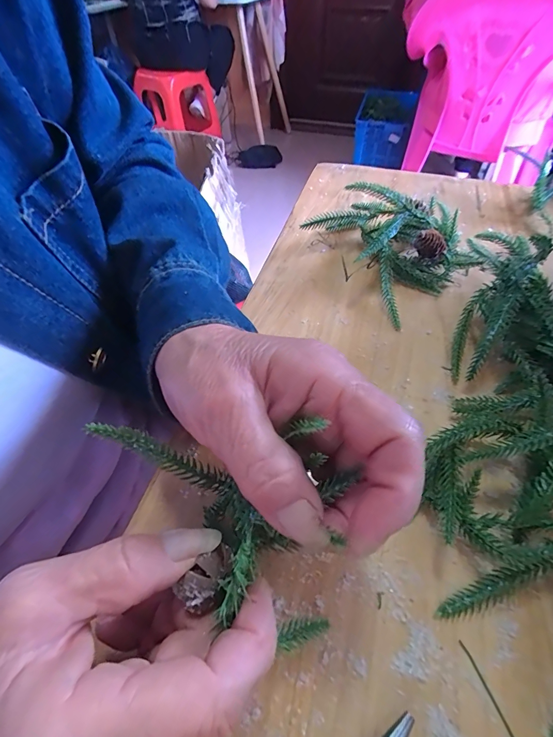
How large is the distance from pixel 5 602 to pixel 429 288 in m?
0.332

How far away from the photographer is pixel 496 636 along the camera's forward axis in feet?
0.541

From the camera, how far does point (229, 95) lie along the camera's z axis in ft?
7.067

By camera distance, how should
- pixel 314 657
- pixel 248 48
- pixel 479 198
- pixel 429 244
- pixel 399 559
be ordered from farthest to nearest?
pixel 248 48
pixel 479 198
pixel 429 244
pixel 399 559
pixel 314 657

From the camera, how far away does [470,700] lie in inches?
5.98

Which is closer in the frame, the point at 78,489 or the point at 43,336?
the point at 43,336

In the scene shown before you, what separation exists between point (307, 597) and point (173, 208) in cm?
24.1

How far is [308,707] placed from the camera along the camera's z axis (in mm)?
152

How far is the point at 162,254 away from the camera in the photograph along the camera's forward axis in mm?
200

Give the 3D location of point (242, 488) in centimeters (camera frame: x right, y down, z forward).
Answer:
(-1.2, 4.2, 12.4)

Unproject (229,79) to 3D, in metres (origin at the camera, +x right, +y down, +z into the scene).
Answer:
(-0.282, -1.724, 2.109)

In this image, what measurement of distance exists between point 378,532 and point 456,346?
0.662 feet

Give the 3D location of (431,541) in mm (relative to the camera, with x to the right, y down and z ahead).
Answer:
(84, 94, 191)

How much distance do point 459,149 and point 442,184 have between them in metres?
1.310

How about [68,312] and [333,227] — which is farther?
[333,227]

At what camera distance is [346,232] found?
1.220ft

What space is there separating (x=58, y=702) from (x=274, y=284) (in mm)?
290

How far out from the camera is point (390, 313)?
296 mm

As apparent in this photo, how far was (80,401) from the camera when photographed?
0.194m

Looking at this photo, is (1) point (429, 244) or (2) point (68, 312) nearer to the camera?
(2) point (68, 312)

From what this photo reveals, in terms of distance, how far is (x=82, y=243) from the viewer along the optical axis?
19.0 cm

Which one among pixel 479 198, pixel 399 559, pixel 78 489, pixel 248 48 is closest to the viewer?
pixel 399 559

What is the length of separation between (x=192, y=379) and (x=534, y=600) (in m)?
0.197
